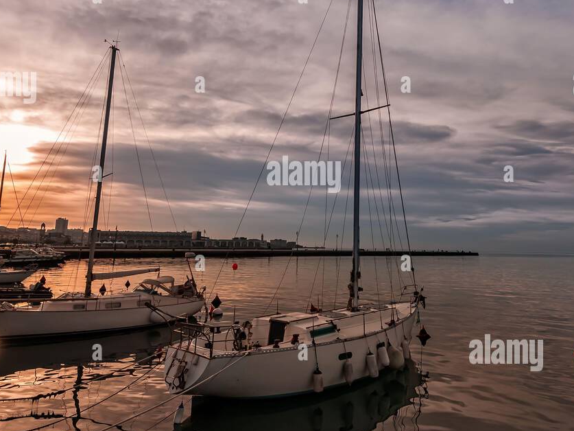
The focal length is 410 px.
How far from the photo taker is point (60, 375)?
18432 mm

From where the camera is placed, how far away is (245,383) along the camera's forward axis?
14.8m

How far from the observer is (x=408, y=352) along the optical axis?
20934 millimetres

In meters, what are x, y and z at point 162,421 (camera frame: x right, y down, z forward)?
(-4.16, 6.89, 14.03)

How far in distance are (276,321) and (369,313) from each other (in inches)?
233

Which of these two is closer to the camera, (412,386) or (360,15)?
(412,386)

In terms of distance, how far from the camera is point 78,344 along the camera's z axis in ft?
79.6

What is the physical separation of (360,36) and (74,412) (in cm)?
2170

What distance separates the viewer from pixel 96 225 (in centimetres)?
2868

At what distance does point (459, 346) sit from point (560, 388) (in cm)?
770

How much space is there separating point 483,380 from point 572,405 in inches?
145

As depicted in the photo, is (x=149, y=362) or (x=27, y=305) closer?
(x=149, y=362)

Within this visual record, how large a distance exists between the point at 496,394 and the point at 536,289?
5232 centimetres

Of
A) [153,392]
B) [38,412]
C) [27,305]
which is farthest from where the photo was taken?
[27,305]

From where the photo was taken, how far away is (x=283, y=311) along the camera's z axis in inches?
1437

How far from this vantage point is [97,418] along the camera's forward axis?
13.8m

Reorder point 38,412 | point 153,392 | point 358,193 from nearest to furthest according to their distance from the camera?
point 38,412
point 153,392
point 358,193

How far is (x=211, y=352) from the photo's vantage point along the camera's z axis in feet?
47.5

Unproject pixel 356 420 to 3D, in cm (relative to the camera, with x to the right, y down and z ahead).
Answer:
(251, 730, 1461)

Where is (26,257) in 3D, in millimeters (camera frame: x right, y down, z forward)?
(-50579, 8005, 81851)

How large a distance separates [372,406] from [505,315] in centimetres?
2629

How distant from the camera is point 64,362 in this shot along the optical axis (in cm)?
2064

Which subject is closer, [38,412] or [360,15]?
[38,412]
